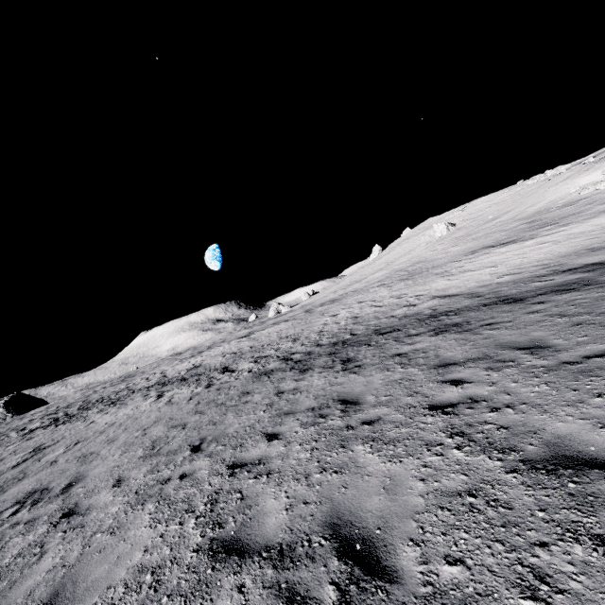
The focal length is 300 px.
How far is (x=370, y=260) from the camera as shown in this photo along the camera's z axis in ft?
246

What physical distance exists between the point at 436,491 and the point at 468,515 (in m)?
0.49

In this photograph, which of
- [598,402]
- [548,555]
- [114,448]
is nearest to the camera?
[548,555]

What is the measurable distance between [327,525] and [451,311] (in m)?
11.4

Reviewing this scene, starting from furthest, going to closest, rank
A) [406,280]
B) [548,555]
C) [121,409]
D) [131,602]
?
[406,280], [121,409], [131,602], [548,555]

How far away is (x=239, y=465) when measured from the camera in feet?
19.8

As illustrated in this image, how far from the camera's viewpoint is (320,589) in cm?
292

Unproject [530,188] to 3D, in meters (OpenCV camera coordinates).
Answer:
(34.13, -17.03, 45.22)

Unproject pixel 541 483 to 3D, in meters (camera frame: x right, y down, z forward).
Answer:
(2.52, 1.91, 3.19)

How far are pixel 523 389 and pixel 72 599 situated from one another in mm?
7251

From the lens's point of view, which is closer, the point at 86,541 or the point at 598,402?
the point at 598,402

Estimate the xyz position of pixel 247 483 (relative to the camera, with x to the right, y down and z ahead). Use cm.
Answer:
(-96, 316, 528)

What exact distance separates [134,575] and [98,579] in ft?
2.19

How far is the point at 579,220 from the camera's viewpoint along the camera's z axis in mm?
22250

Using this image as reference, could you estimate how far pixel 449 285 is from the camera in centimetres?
1934

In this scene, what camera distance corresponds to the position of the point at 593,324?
6605mm

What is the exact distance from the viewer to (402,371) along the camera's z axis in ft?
26.1

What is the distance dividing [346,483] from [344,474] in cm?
23

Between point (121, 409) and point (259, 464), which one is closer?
point (259, 464)

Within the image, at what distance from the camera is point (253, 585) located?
322cm

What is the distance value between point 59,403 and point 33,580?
63.8 meters

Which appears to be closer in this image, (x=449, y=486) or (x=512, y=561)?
(x=512, y=561)

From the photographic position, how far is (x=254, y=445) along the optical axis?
6715 mm
